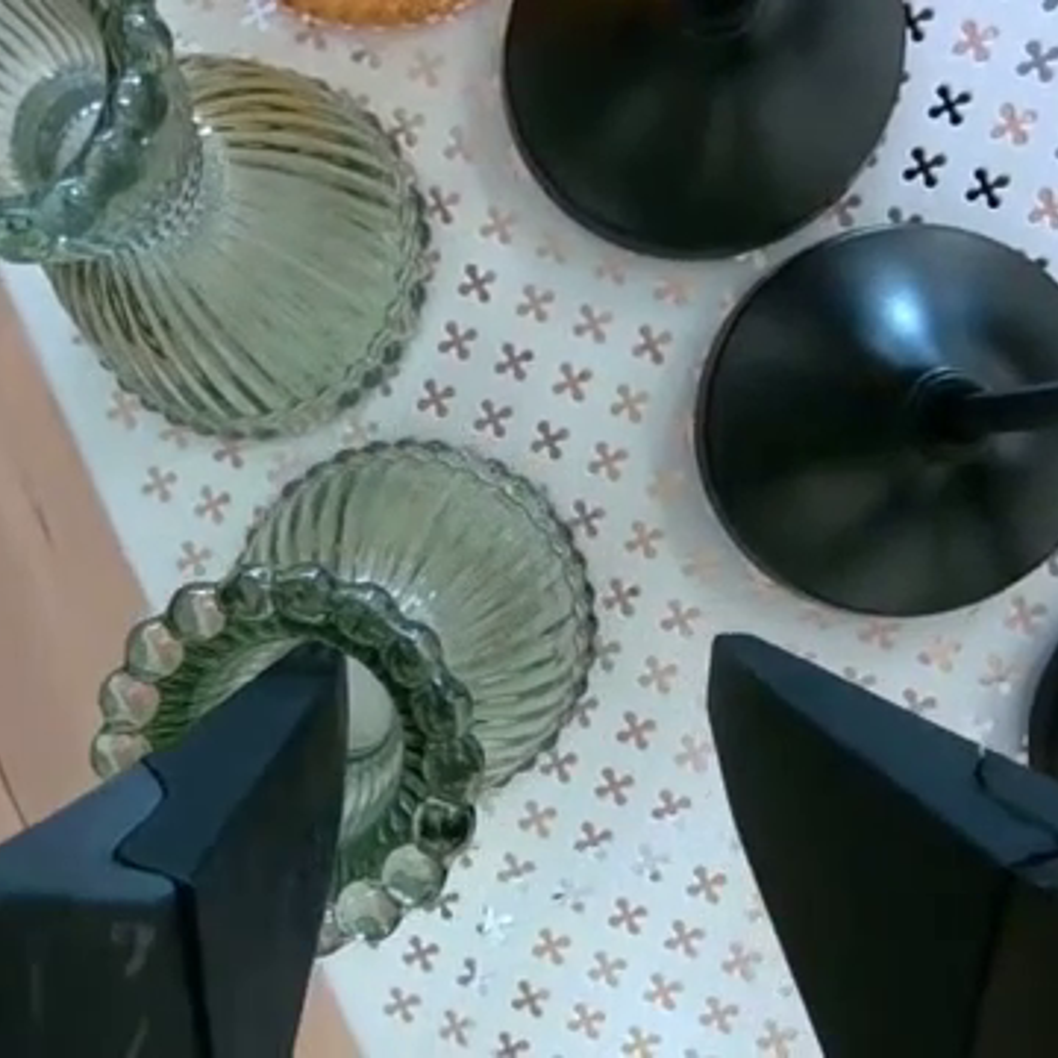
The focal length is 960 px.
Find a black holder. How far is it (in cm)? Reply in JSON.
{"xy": [703, 107], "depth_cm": 15.6}
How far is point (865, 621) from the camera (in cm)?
17.6
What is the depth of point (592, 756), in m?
0.181
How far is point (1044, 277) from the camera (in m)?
0.159
